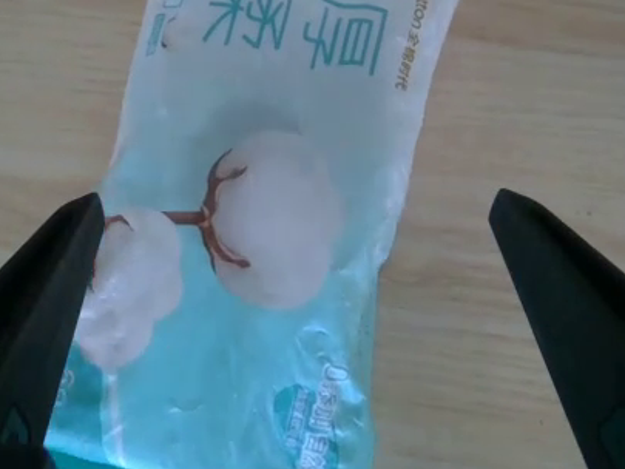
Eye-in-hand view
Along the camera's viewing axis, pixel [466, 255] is 21 cm out.
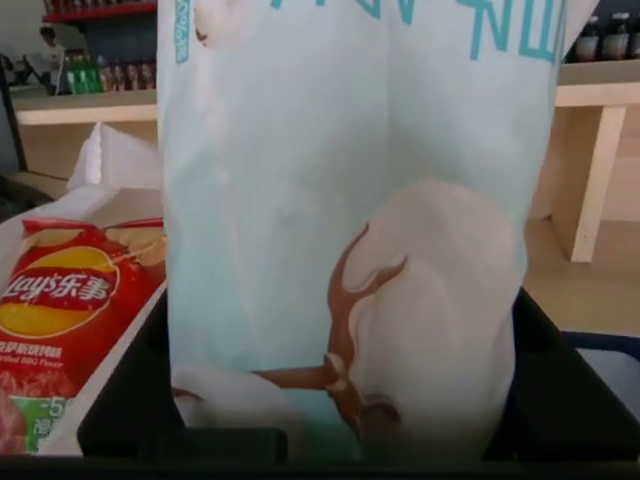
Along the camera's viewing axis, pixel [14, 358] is 25 cm out.
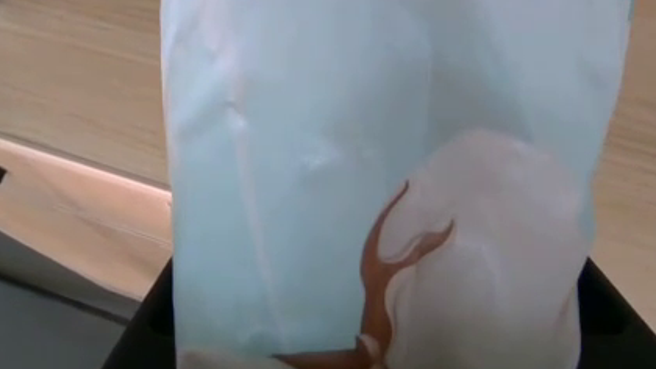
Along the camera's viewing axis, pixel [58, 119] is 33 cm out.
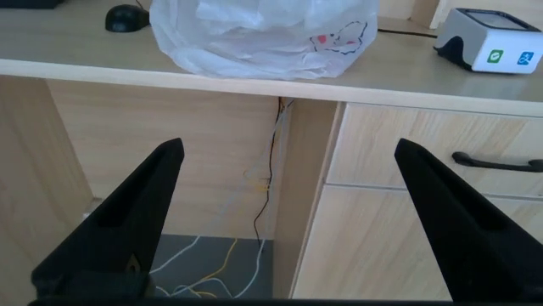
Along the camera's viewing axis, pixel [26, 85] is 71 cm out.
